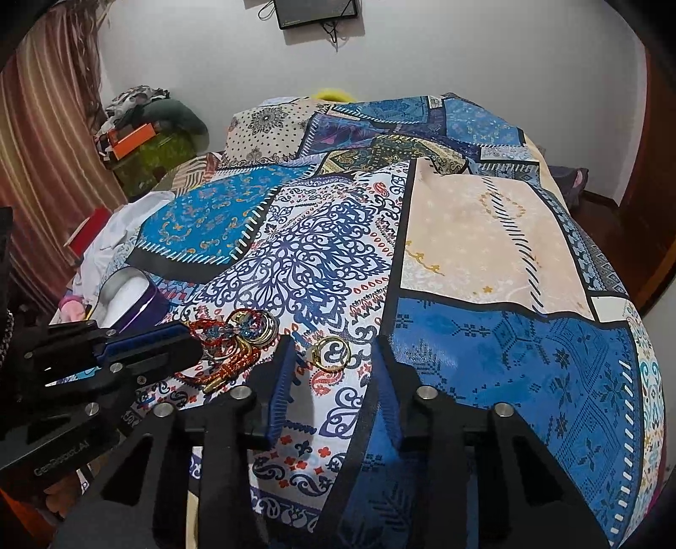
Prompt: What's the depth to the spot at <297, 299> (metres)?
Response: 0.153

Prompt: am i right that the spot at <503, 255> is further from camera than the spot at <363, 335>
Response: yes

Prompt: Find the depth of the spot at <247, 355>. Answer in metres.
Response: 0.135

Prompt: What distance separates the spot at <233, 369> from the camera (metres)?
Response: 0.130

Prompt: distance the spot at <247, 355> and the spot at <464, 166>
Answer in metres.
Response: 0.376

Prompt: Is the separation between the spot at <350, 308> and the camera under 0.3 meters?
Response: yes

